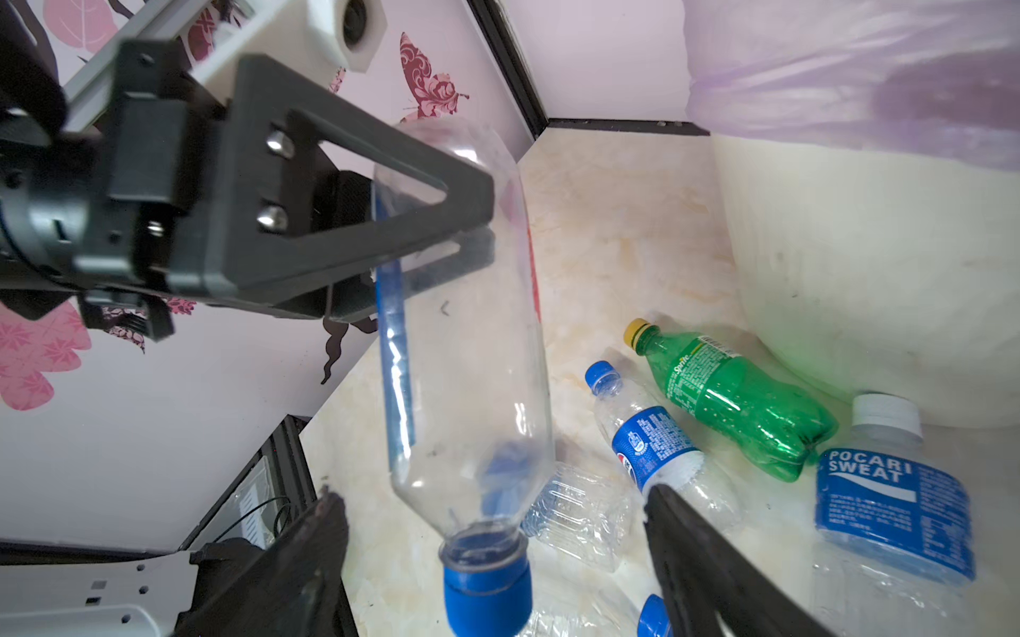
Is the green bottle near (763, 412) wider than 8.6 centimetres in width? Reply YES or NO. NO
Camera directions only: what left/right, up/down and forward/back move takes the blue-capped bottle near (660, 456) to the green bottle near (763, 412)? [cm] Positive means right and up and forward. [6.6, 3.5, -1.4]
